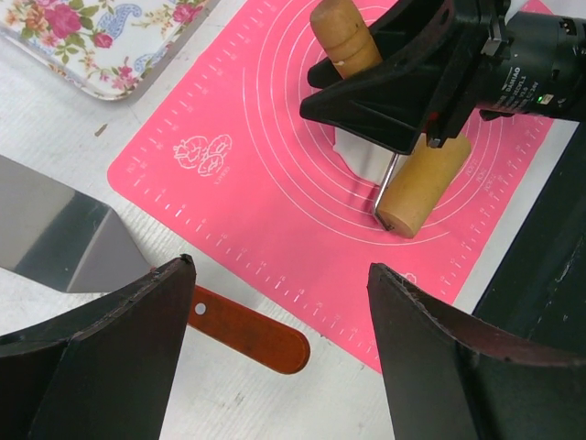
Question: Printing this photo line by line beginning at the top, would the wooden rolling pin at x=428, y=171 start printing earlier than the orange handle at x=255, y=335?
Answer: yes

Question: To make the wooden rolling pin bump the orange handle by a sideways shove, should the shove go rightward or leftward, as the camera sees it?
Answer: leftward

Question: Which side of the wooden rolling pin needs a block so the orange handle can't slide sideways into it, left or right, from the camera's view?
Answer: left

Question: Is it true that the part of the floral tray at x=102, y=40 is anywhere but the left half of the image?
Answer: no

